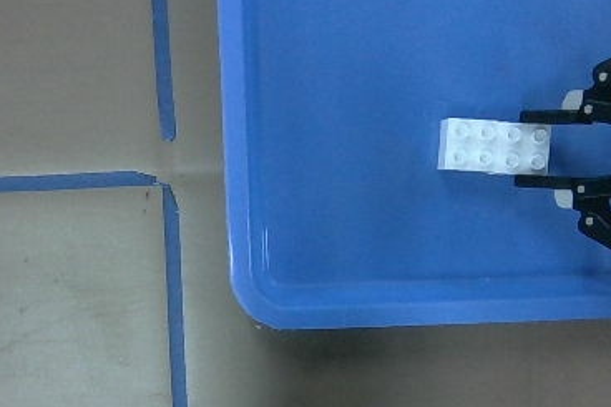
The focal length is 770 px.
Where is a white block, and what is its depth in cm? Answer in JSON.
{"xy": [475, 145], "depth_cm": 48.1}
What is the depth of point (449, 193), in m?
0.503
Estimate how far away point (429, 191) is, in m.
0.503
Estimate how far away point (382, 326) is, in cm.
47.7
